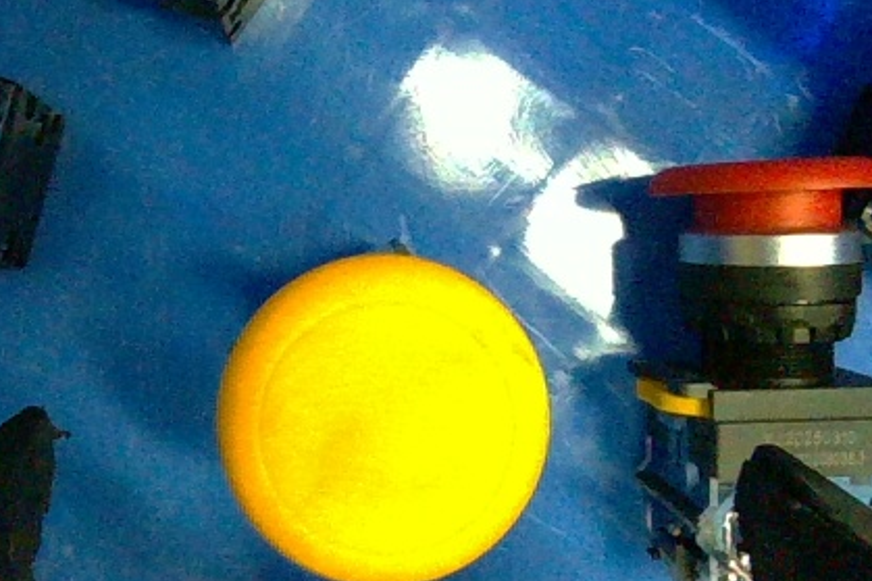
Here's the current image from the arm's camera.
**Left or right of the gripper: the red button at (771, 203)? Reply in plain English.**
Aligning the TCP with the red button at (771, 203) requires a shift to the right.

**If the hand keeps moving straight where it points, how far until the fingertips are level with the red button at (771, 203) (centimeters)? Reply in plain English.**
Along the gripper's pointing direction, the red button at (771, 203) lies ahead of the fingertips by 4.3 centimeters.

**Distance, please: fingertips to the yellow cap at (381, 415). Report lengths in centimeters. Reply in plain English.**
The yellow cap at (381, 415) is located 1.5 centimeters from the end effector's fingertips.

